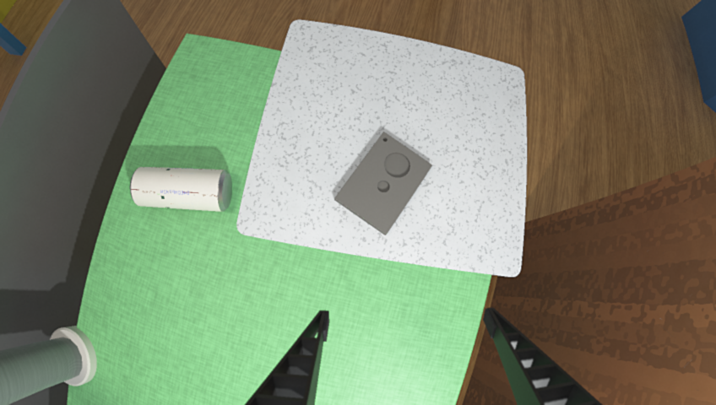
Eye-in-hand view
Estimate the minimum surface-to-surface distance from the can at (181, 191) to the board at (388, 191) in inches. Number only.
5.4
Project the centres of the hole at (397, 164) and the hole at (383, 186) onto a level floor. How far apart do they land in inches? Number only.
1.4
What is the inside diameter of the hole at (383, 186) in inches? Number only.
0.6
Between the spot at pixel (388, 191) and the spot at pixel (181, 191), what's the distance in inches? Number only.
10.4
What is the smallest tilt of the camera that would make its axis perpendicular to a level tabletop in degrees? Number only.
12
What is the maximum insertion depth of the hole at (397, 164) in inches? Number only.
0.2
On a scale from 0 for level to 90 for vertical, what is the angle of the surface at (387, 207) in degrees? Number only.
0
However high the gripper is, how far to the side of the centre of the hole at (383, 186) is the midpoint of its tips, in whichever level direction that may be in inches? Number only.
5.5
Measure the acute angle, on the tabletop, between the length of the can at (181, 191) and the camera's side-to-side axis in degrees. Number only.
2
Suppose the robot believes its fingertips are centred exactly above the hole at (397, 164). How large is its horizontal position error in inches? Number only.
6.8
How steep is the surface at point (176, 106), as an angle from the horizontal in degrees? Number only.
0
